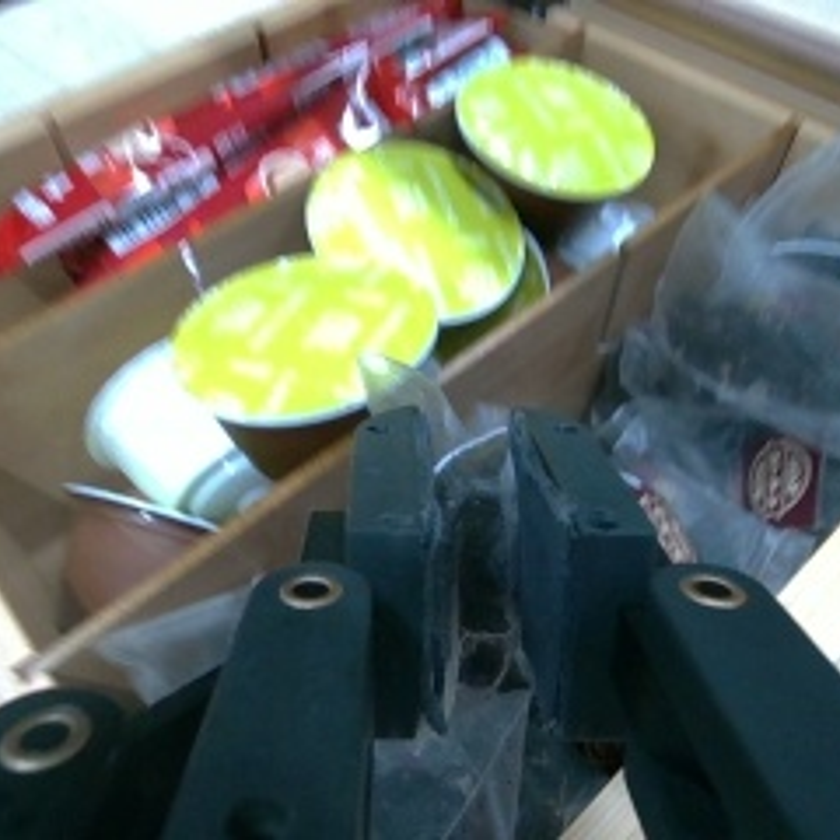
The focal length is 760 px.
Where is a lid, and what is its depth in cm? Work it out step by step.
Location: (411, 211)
Endpoints: (327, 169), (515, 276)
Apparent size = √((515 − 327)² + (276 − 169)²) = 216 px
True size ≈ 5.3 cm
Depth = focal length × true size / apparent size = 760 × 5.3 / 216 = 18.6 cm
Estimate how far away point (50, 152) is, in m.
0.208
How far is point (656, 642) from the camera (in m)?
0.066
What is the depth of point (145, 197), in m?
0.188
